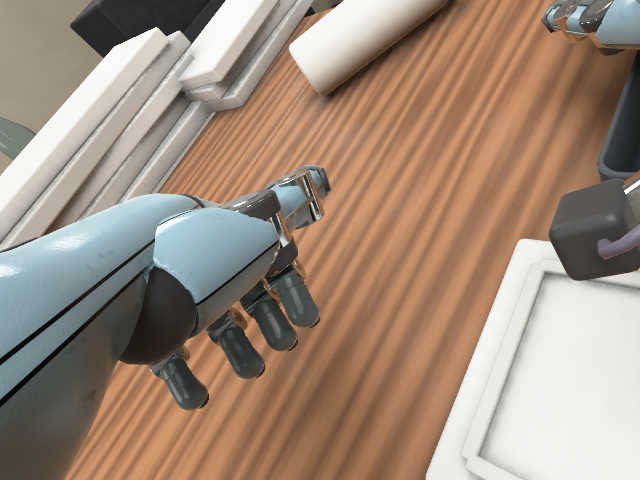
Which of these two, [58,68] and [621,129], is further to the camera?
[58,68]

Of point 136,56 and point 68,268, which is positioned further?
point 136,56

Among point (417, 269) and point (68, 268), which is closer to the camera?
point (68, 268)

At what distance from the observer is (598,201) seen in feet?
0.385

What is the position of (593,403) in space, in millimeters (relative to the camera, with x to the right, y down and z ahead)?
(115, 69, 186)

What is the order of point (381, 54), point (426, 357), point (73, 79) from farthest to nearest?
1. point (73, 79)
2. point (381, 54)
3. point (426, 357)

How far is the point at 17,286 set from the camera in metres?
0.068

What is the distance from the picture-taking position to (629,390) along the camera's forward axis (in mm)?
182

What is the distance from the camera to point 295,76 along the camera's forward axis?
58.1 cm

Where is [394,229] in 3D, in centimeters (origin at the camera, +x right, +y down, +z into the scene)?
(5.5, -0.8, 32.7)

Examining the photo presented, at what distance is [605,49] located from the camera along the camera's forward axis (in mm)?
228

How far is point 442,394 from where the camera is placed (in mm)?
239

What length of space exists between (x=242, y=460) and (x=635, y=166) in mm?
294

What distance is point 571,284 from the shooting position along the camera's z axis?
0.219 metres

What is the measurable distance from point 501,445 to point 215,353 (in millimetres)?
236

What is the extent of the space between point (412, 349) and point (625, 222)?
0.561 ft

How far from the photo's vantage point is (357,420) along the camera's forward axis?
0.849 ft

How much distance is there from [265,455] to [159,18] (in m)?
1.321

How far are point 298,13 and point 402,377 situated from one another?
1.981 ft

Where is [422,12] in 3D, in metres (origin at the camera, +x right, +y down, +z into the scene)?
(0.103, -0.229, 0.444)

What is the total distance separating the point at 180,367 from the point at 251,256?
0.104 metres

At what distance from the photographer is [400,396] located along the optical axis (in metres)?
0.252

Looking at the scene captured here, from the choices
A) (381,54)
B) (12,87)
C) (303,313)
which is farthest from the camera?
(12,87)
